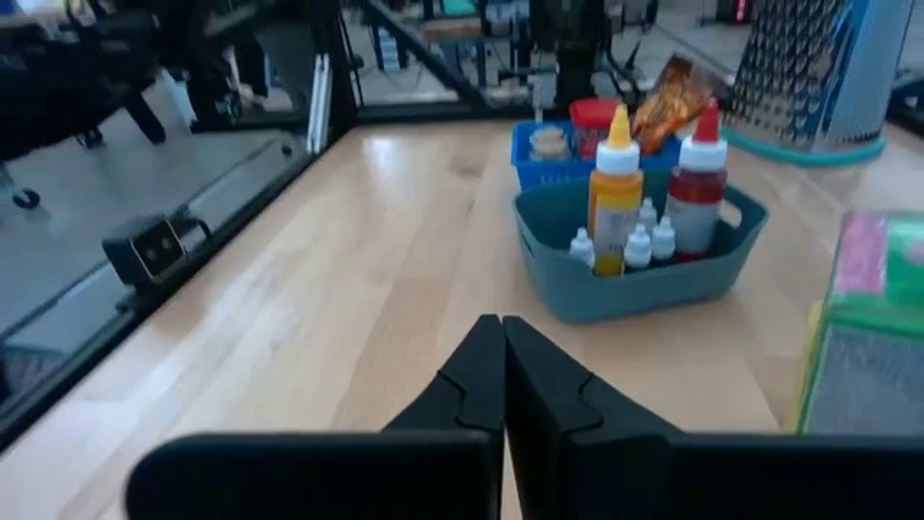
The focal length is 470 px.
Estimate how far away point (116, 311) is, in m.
0.371
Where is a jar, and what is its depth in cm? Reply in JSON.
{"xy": [592, 110], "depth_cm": 42.7}
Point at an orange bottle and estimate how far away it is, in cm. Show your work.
Location: (617, 174)
Edge pixels: (589, 189), (641, 189)
Size in the image = 641 - 589 = 52 px
True size ~ 3.4 cm
Distance = focal length * true size / size in the image = 470 * 3.4 / 52 = 30.7 cm
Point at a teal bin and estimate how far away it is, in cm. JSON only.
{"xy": [585, 298], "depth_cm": 29.6}
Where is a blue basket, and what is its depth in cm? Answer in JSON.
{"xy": [537, 172], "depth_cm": 40.7}
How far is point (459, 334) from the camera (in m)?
0.316
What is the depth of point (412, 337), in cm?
31.8
